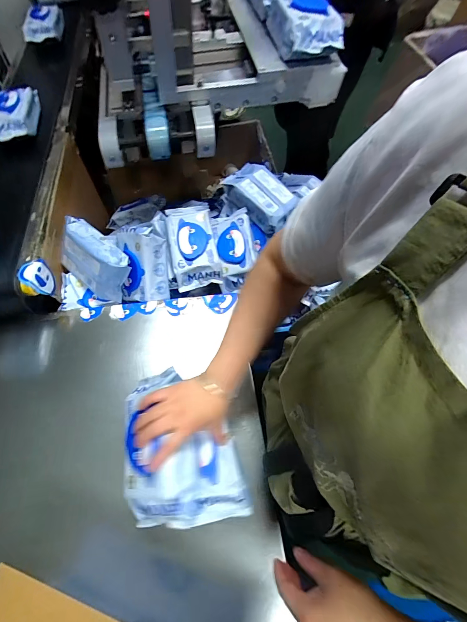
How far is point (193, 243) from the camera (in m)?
0.69
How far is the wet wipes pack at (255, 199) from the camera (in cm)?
78.5
